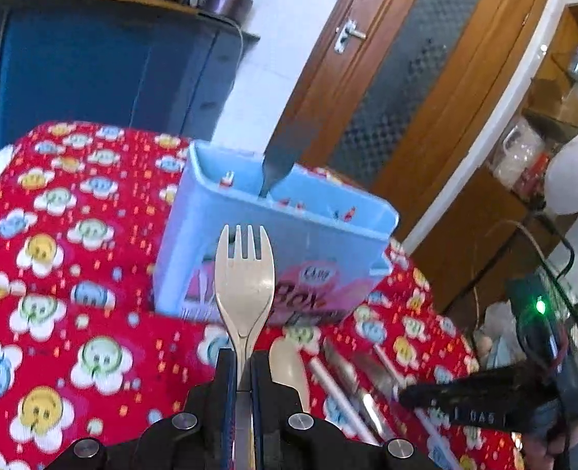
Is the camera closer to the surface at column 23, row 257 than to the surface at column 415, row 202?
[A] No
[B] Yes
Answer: [B] Yes
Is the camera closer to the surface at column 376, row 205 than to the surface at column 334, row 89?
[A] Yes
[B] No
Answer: [A] Yes
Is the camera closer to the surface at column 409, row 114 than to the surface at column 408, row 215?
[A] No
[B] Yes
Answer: [B] Yes
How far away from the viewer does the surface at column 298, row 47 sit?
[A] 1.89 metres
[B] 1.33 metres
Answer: [B] 1.33 metres
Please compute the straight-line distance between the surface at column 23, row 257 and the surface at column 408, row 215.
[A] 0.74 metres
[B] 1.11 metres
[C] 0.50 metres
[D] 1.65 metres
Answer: [D] 1.65 metres
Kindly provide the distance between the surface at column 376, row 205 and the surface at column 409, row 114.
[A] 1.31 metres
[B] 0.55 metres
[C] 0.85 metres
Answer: [A] 1.31 metres
